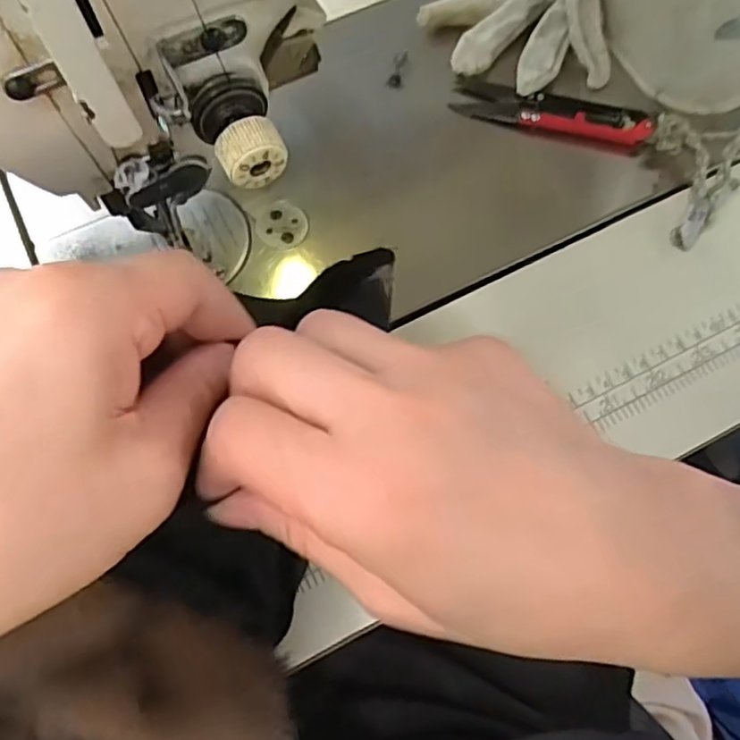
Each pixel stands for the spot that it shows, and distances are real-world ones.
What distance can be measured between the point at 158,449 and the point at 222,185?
21.2cm

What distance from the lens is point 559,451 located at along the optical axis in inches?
6.60

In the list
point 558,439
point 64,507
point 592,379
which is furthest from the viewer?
point 592,379

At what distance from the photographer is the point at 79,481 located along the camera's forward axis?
14.4 cm

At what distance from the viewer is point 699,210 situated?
13.28 inches

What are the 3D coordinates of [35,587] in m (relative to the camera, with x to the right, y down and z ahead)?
(-0.071, 0.046, 0.140)

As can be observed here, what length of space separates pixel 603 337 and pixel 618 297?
2.4 cm

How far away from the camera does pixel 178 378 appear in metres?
0.189

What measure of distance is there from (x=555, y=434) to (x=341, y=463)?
2.23 inches

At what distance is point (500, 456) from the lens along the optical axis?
160 millimetres

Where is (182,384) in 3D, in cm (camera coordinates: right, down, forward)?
(-5.3, 0.4, 18.8)

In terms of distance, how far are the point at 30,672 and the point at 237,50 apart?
0.183 meters

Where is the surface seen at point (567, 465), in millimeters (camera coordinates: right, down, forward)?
(49, 24, 166)

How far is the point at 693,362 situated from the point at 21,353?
0.287 meters

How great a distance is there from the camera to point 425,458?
15.4 cm

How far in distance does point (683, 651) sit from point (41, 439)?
158 millimetres

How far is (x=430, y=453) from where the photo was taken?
6.10 inches

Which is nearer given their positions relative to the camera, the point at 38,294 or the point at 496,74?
the point at 38,294

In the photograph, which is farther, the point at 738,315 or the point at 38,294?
the point at 738,315

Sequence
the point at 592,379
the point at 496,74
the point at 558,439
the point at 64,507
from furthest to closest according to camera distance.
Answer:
the point at 496,74
the point at 592,379
the point at 558,439
the point at 64,507

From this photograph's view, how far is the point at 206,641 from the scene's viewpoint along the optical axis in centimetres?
19.0

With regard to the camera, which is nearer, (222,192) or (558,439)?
(558,439)

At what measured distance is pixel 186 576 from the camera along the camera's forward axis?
19.5 centimetres
